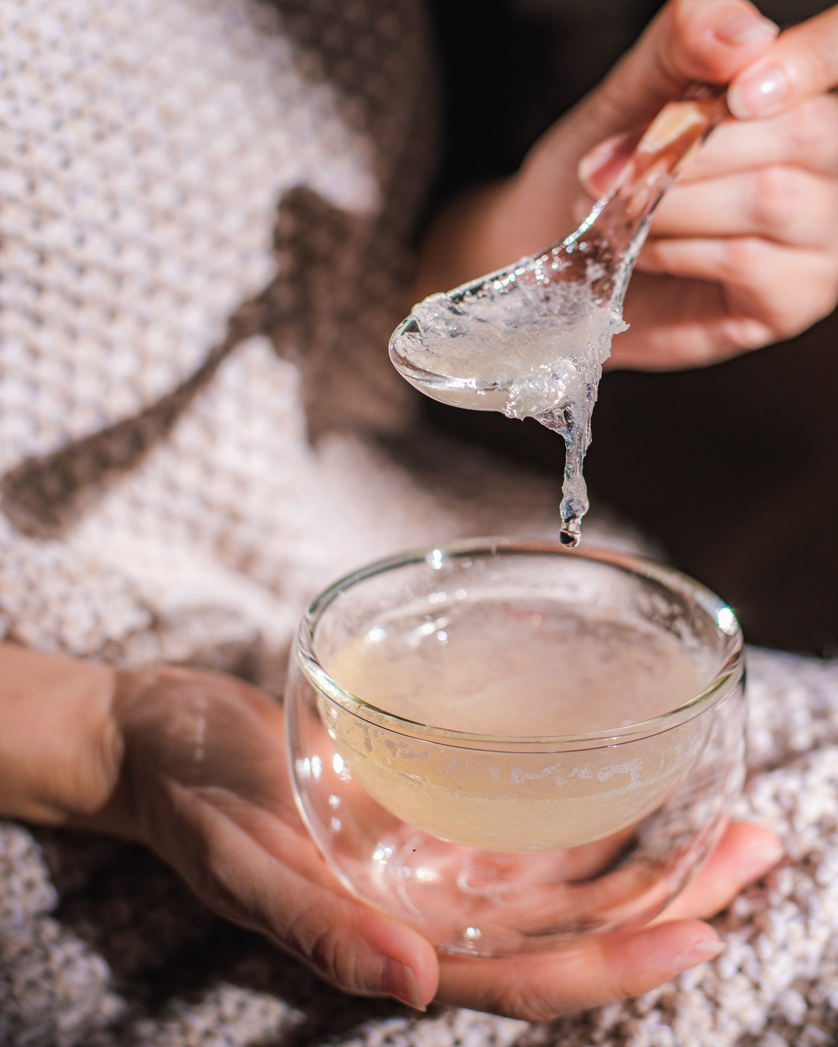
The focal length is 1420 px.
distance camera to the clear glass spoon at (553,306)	0.308 m
